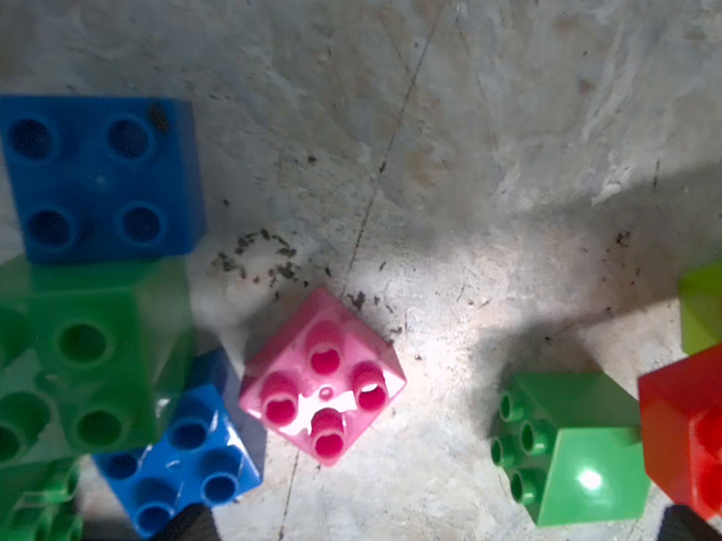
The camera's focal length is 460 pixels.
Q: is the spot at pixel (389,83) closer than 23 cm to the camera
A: Yes.
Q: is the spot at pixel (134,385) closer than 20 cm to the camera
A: Yes.
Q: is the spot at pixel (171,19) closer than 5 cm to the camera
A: No.
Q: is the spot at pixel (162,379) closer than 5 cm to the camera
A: No.
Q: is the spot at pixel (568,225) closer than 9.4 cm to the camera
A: No.
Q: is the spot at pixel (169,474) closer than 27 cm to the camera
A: Yes.
